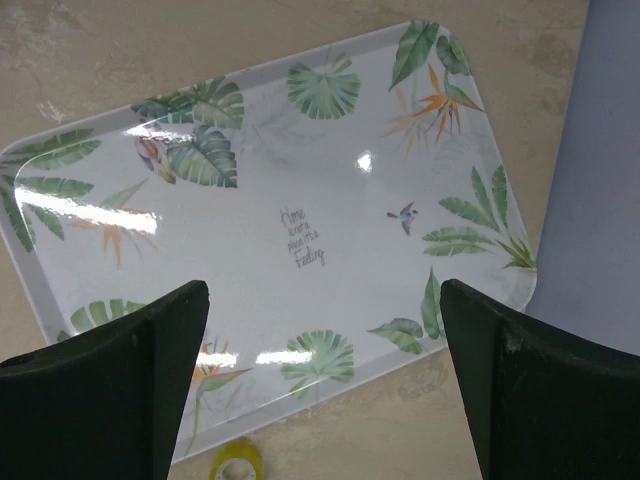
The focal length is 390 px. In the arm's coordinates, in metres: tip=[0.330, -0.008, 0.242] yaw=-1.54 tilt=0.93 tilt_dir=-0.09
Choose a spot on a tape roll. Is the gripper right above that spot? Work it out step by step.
Tape roll: at (238, 455)
Where the gripper would land: (291, 268)
Gap right in the image ≈ -0.050 m
Gap up in the image ≈ -0.170 m
Image right, in the arm's axes = (cos(yaw), sin(yaw)) = (cos(-1.54), sin(-1.54)) = (0.031, -1.000)
Image up, in the arm's axes = (-sin(yaw), cos(yaw)) = (1.000, 0.031)
Move = gap right * image right + gap up * image up = -0.050 * (0.031, -1.000) + (-0.170) * (1.000, 0.031) = (-0.172, 0.045) m
Goal = tip + move = (0.330, -0.008) + (-0.172, 0.045) = (0.158, 0.037) m
Length of the move = sqrt((-0.172)^2 + 0.045^2) = 0.178 m
Lined up (within 0.02 m)? 0.178 >= 0.02, so no
